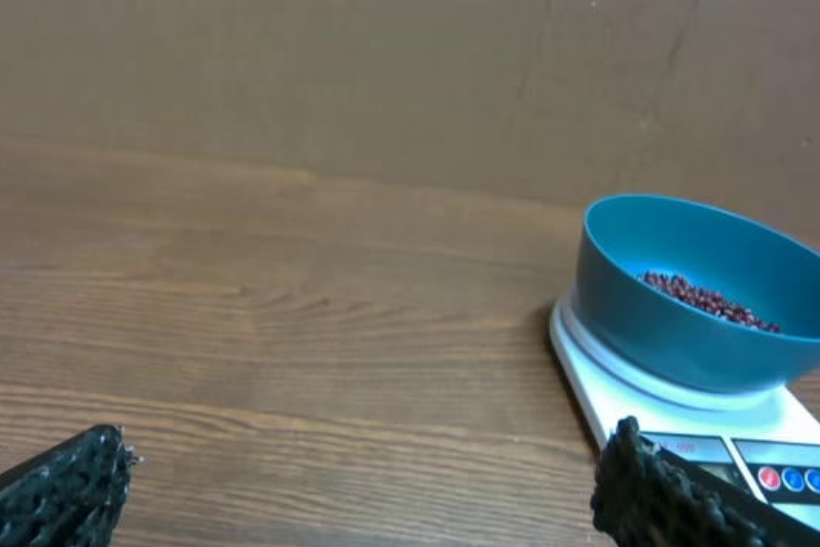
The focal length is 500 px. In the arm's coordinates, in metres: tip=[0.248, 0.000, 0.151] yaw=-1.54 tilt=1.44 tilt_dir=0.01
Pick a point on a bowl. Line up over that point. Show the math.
Bowl: at (648, 232)
Going straight down, the gripper lands: below the picture
Offset right in the picture ~ 0.232 m
Offset up in the picture ~ 0.289 m
Picture right, in the arm's axes = (cos(yaw), sin(yaw)) = (cos(-1.54), sin(-1.54)) = (0.031, -1.000)
Picture up, in the arm's axes = (-sin(yaw), cos(yaw)) = (1.000, 0.031)
Move = offset right * picture right + offset up * picture up = 0.232 * (0.031, -1.000) + 0.289 * (1.000, 0.031) = (0.296, -0.223) m
Target = tip + move = (0.248, 0.000) + (0.296, -0.223) = (0.544, -0.223) m
Distance to move = sqrt(0.296**2 + (-0.223)**2) = 0.371 m
Lined up before the move (within 0.02 m)? 0.371 >= 0.02, so no
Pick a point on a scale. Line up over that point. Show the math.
Scale: at (750, 437)
Going straight down, the gripper lands: below the picture
Offset right in the picture ~ 0.252 m
Offset up in the picture ~ 0.138 m
Picture right, in the arm's axes = (cos(yaw), sin(yaw)) = (cos(-1.54), sin(-1.54)) = (0.031, -1.000)
Picture up, in the arm's axes = (-sin(yaw), cos(yaw)) = (1.000, 0.031)
Move = offset right * picture right + offset up * picture up = 0.252 * (0.031, -1.000) + 0.138 * (1.000, 0.031) = (0.146, -0.248) m
Target = tip + move = (0.248, 0.000) + (0.146, -0.248) = (0.394, -0.248) m
Distance to move = sqrt(0.146**2 + (-0.248)**2) = 0.288 m
Lined up before the move (within 0.02 m)? 0.288 >= 0.02, so no
